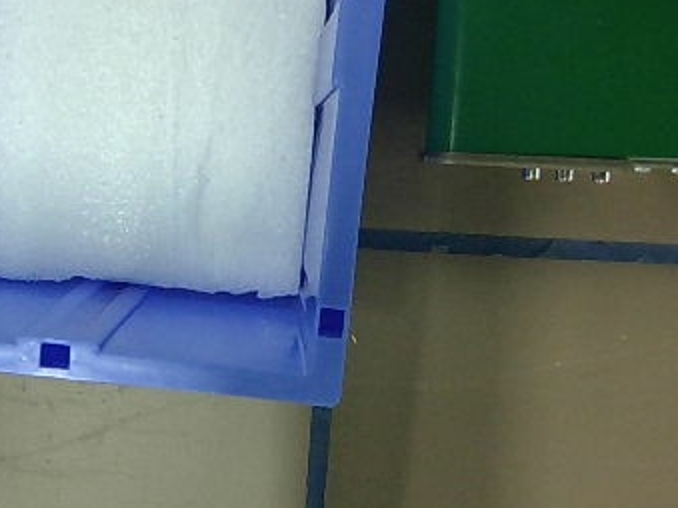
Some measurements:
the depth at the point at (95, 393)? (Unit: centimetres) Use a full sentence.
Along the camera's viewing axis, the point at (95, 393) is 45.5 cm out.

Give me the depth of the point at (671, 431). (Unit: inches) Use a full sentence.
The range from the camera to the point at (671, 431) is 18.9 in.

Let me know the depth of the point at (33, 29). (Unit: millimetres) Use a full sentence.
The z-distance from the camera to the point at (33, 29) is 401 mm.

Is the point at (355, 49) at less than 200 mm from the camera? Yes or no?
no

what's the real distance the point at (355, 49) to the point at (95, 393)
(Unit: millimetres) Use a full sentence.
The point at (95, 393) lies at a distance from the point at (355, 49) of about 237 mm.

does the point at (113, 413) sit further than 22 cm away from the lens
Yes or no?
yes

